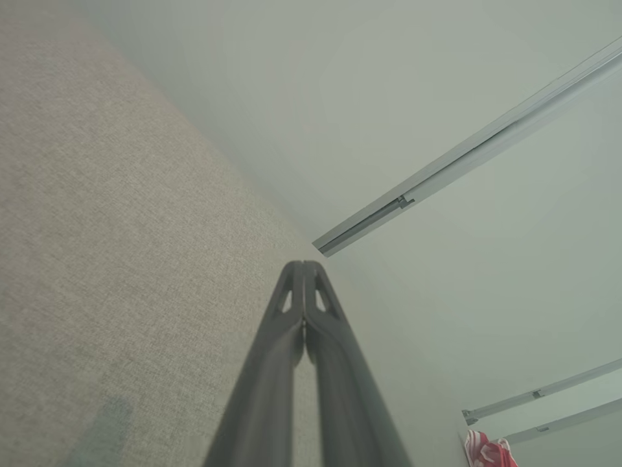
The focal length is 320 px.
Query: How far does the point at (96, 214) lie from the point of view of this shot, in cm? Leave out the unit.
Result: 18.8
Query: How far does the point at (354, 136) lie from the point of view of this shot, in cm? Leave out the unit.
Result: 65.2
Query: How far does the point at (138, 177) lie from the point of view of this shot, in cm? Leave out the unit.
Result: 23.6
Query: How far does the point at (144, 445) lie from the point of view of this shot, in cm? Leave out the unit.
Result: 14.0
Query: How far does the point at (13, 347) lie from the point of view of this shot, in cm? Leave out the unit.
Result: 12.2
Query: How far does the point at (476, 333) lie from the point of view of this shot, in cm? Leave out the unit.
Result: 97.1
